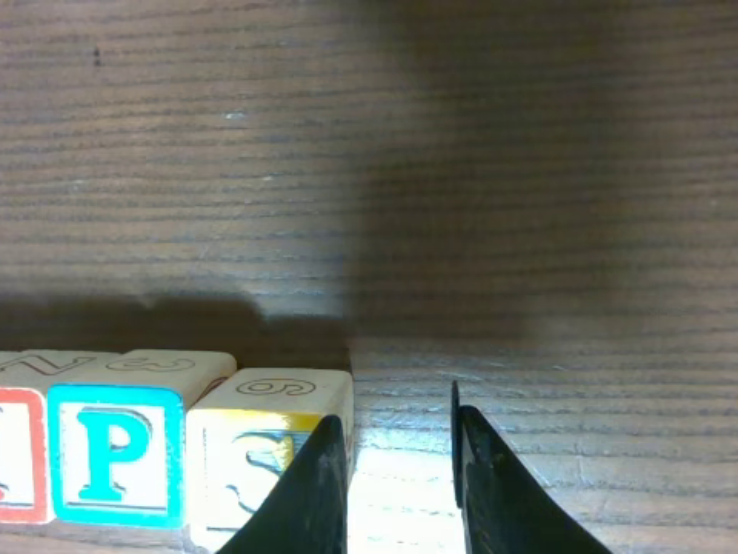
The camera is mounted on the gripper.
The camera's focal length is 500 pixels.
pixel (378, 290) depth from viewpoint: 12.5 cm.
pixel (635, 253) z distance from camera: 11.7 cm.
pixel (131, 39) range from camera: 12.6 cm.
